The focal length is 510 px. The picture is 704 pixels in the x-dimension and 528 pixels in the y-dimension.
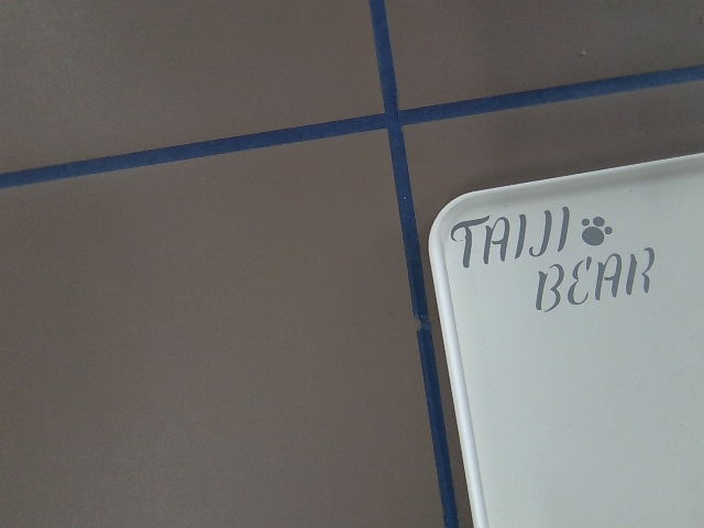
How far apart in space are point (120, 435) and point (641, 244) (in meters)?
0.37

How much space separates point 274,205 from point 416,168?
0.10 metres

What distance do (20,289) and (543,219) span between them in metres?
0.36

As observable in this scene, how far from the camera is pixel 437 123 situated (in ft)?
1.10

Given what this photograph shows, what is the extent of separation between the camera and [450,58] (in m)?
0.33

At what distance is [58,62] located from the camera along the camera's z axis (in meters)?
0.34

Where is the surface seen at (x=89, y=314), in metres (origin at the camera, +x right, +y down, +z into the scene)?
(-0.179, 0.032, 0.349)

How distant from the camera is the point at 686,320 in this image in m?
0.34

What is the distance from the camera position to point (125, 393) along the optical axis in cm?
35.1

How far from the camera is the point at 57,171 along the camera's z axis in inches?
13.53

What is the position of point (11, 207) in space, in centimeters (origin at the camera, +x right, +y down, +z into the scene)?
(-23.1, -4.0, 34.6)

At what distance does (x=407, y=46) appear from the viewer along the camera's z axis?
1.094 feet

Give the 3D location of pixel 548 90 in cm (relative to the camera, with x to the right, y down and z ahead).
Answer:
(12.8, -11.5, 33.3)

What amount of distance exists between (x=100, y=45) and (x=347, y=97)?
167mm

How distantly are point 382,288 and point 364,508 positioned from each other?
0.499 feet

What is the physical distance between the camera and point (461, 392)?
0.34 m

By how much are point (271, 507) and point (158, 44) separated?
0.32 m

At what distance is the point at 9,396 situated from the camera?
13.91 inches
